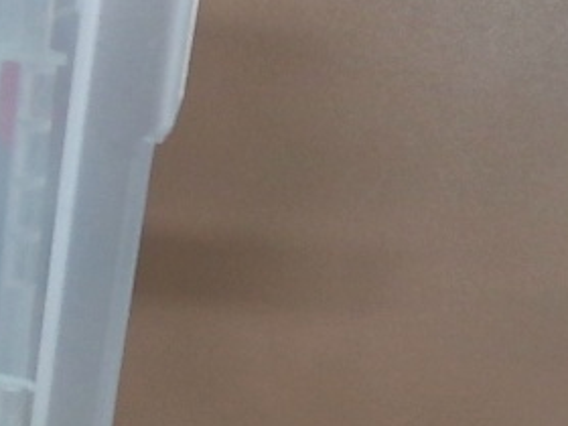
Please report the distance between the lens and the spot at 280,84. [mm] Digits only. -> 292
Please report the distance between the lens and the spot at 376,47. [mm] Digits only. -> 287
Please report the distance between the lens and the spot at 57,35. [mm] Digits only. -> 201
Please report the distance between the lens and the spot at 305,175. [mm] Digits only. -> 301
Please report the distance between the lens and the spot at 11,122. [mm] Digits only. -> 203
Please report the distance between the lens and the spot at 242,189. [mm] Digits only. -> 303
